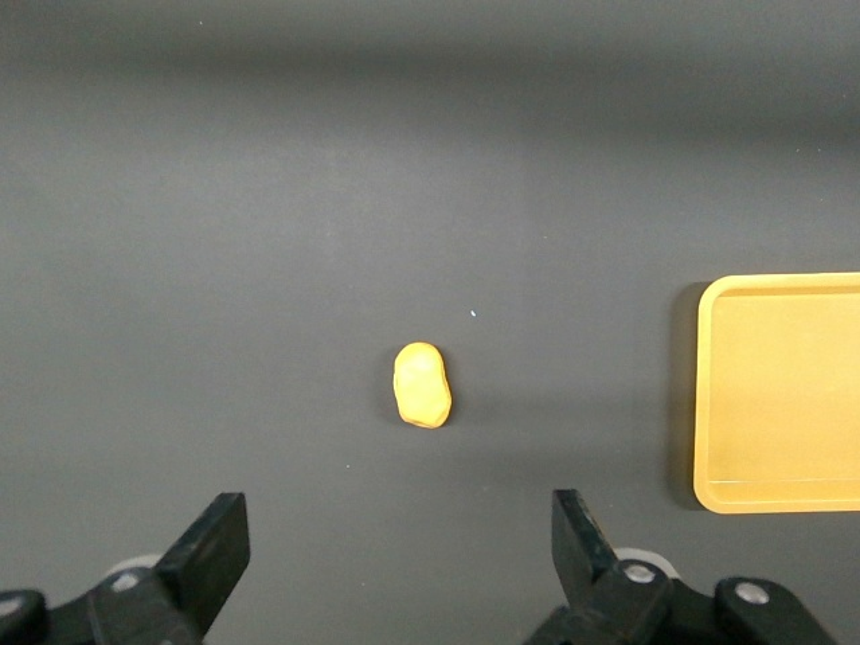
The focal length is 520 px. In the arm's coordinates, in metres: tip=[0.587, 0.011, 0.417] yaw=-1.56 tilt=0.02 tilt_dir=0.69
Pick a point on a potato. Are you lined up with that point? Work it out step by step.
Potato: at (422, 384)
Going straight down, the gripper lands at: (430, 361)
Error right in the image ≈ -0.008 m
Error up in the image ≈ -0.025 m
Image right, in the arm's axes = (cos(yaw), sin(yaw)) = (cos(-1.56), sin(-1.56)) = (0.011, -1.000)
Image up, in the arm's axes = (-sin(yaw), cos(yaw)) = (1.000, 0.011)
Move = error right × image right + error up × image up = -0.008 × (0.011, -1.000) + (-0.025) × (1.000, 0.011) = (-0.025, 0.008) m
Goal = tip + move = (0.587, 0.011) + (-0.025, 0.008) = (0.562, 0.019) m
Distance to move = √((-0.025)² + 0.008²) = 0.026 m
Lined up (within 0.02 m)? 0.026 ≥ 0.02, so no
